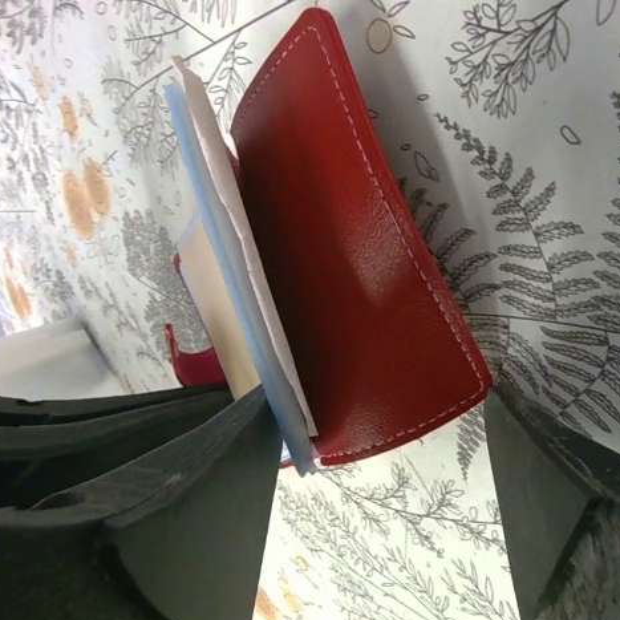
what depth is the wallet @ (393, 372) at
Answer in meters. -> 0.13
